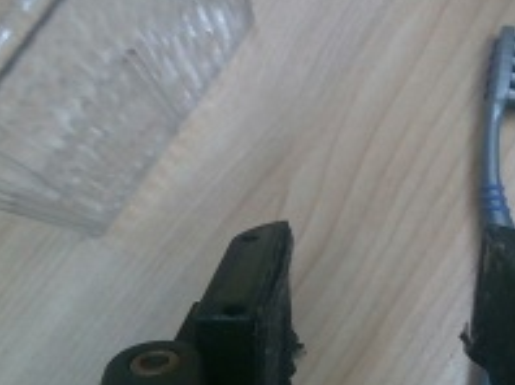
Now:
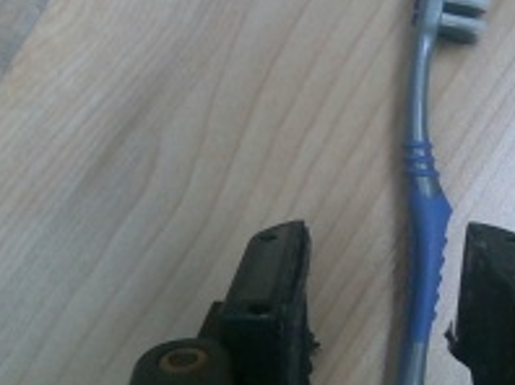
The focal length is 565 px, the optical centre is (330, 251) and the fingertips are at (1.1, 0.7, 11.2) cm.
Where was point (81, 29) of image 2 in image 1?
[232, 105]
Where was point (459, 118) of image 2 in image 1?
out of view
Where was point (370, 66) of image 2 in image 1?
[451, 130]
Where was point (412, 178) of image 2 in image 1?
[488, 212]
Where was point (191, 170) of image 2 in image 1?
[311, 209]
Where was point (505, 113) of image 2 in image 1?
out of view
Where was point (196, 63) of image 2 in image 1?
[317, 129]
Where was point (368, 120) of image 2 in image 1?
[450, 171]
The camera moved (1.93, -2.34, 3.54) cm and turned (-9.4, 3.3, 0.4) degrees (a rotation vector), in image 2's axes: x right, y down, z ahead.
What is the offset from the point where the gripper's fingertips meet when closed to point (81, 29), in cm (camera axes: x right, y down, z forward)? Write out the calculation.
Match in image 1: (232, 105)
Lens distortion: small
Corrected for the turn = (232, 105) rotated by (9.4, -3.3, -0.4) degrees = (190, -1)
Parallax in x = 190 - 81 = 109 px
Pixels from centre = 190 - 330 = -140 px
Depth = (focal length × move right - pixels from centre × move ahead) / parallax = (565 × 1.93 - (-140) × 3.54) / 109 = (1090.45 - (-495.6)) / 109 = 1586.05 / 109 = 14.6 cm
Right of the camera = (x - centre x) × depth / focal length = (81 - 330) × 14.6 / 565 = -6.4 cm
Down from the camera = (y - centre y) × depth / focal length = (29 - 251) × 14.6 / 565 = -5.7 cm
From the fingertips = (right, down, depth) - fingertips = (-6.4, -5.7, 14.6) - (1.1, 0.7, 11.2) = (-7.5, -6.4, 3.4) cm
Is that point where the fingertips would close? no
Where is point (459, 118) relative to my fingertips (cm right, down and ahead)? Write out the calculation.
Match in image 1: out of view, so can't triangulate
Depth ≈ 14.9 cm
Right of the camera = (x - centre x) × depth / focal length = (459 - 330) × 14.9 / 565 = 3.4 cm
Down from the camera = (y - centre y) × depth / focal length = (118 - 251) × 14.9 / 565 = -3.5 cm
From the fingertips = (right, down, depth) - fingertips = (3.4, -3.5, 14.9) - (1.1, 0.7, 11.2) = (2.3, -4.2, 3.7) cm
Is that point where the fingertips would close? no
